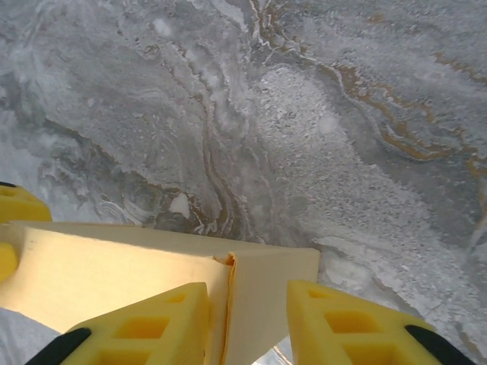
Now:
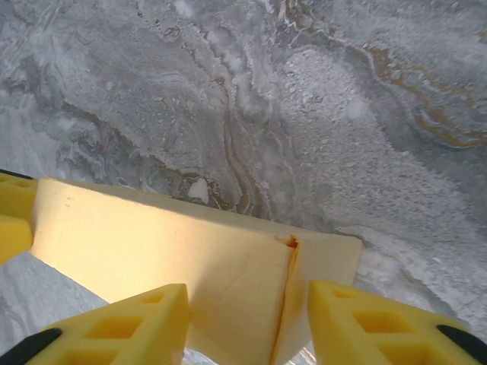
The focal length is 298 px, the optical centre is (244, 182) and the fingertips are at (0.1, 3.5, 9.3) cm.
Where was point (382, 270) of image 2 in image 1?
[355, 279]
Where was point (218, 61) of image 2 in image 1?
[197, 79]
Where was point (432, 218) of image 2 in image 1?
[400, 228]
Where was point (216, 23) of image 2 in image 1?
[194, 41]
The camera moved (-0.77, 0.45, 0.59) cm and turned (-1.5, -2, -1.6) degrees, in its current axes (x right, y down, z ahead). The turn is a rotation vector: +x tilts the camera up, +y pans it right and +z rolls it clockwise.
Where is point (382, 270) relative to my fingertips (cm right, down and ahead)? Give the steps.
Same point in image 1: (355, 279)
Lens distortion: small
Without the rotation = (355, 279) rotated by (1.5, 2, 1.6) degrees = (363, 275)
Disparity in x = 363 - 382 = -19 px
Pixels from centre = 363 - 244 = 119 px
Depth = (focal length × move right - pixels from centre × move ahead) / disparity = (298 × (-0.77) - 119 × 0.59) / (-19) = (-229.46 - 70.21) / (-19) = -299.67 / (-19) = 15.8 cm
Right of the camera = (x - centre x) × depth / focal length = (382 - 244) × 15.8 / 298 = 7.3 cm
Down from the camera = (y - centre y) × depth / focal length = (270 - 182) × 15.8 / 298 = 4.7 cm
Offset = (right, down, depth) - fingertips = (7.3, 4.7, 15.8) - (0.1, 3.5, 9.3) = (7.2, 1.2, 6.5) cm
If I closed now, would that point be between the fingertips? no
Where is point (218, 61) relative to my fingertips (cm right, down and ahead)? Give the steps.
Same point in image 1: (197, 79)
Lens distortion: small
Without the rotation = (197, 79) rotated by (1.5, 2, 1.6) degrees = (210, 70)
Disparity in y = 70 - 61 = 9 px, too small to triangulate
Depth by eye ≈ 24.7 cm
Right of the camera = (x - centre x) × depth / focal length = (218 - 244) × 24.7 / 298 = -2.2 cm
Down from the camera = (y - centre y) × depth / focal length = (61 - 182) × 24.7 / 298 = -10.0 cm
Offset = (right, down, depth) - fingertips = (-2.2, -10.0, 24.7) - (0.1, 3.5, 9.3) = (-2.3, -13.5, 15.4) cm
If I closed now, would that point be between the fingertips? no
